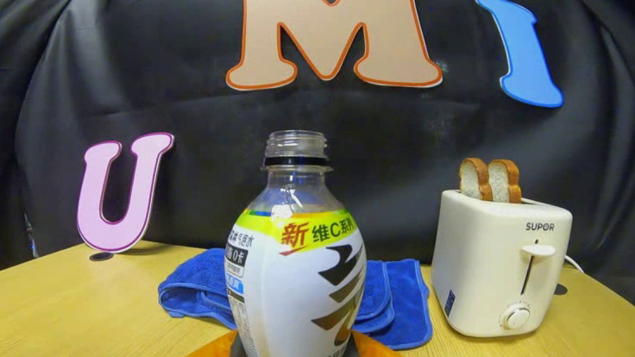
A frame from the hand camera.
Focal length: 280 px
### What distance separates the point at (387, 310) from the camera?
263 mm

### Which object lies further away from the lens, the point at (113, 292) or the point at (366, 153)?
the point at (366, 153)

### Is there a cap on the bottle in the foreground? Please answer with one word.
No

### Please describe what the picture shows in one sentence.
An open plastic bottle stands in the foreground, with a blue cloth and a white toaster holding bread on a wooden table behind it, and large decorative letters against a black fabric backdrop.

### Which is the closer of the two, the toaster at (500, 267) or the folded blue towel at (387, 302)?
the toaster

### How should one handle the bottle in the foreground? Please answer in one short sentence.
Keep it upright and grip it gently around the body, as its top is open.

